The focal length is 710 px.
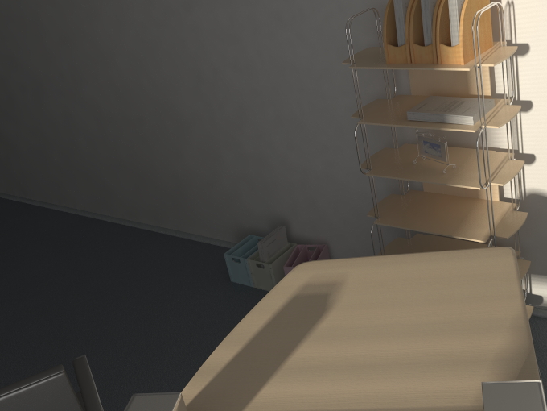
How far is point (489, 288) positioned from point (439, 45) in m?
1.72

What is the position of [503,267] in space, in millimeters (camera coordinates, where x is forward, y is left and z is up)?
(1247, -406, -109)

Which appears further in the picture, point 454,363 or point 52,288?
point 52,288

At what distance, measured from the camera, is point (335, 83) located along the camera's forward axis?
142 inches

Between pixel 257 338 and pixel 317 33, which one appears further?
pixel 317 33

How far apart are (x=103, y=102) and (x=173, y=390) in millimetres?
2234

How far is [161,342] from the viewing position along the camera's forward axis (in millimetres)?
3916

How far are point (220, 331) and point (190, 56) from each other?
5.22ft

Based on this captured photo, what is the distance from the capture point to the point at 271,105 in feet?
13.0

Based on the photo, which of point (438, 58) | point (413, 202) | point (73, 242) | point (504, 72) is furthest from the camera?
point (73, 242)

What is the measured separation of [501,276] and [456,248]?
2.24m

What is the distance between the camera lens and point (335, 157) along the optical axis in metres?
3.83

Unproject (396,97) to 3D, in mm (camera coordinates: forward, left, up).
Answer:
(3283, -574, 503)

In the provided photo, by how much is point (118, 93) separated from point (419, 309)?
3.91m

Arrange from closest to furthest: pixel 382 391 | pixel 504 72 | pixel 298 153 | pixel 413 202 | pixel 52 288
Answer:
1. pixel 382 391
2. pixel 504 72
3. pixel 413 202
4. pixel 298 153
5. pixel 52 288

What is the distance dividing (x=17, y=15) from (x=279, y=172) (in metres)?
2.36

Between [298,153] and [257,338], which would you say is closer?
[257,338]

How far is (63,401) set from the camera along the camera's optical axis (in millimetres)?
2067

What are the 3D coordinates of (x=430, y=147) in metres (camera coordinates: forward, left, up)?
(3.09, -0.69, 0.25)

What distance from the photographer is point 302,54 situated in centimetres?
365

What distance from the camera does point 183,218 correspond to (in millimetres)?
4957

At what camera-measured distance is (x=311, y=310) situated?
1.25 m

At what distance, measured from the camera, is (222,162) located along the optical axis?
4.43 m
